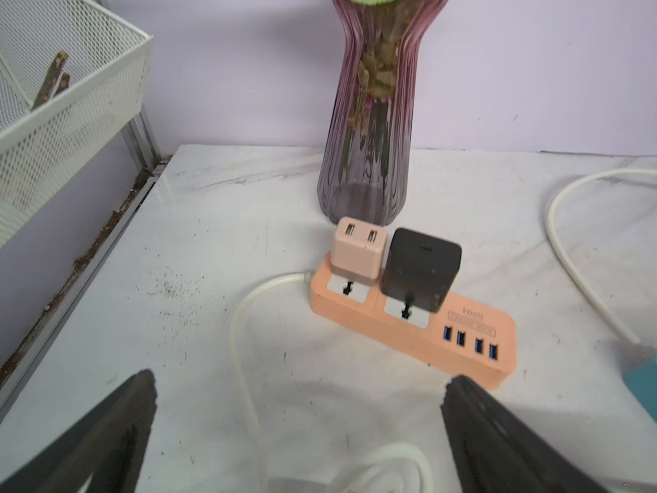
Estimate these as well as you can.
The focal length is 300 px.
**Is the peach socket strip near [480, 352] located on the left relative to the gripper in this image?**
No.

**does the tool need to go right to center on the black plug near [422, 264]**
Yes.

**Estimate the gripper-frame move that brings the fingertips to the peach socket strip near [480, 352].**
128 mm right, 89 mm down, 91 mm forward.

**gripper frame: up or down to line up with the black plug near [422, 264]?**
Down.

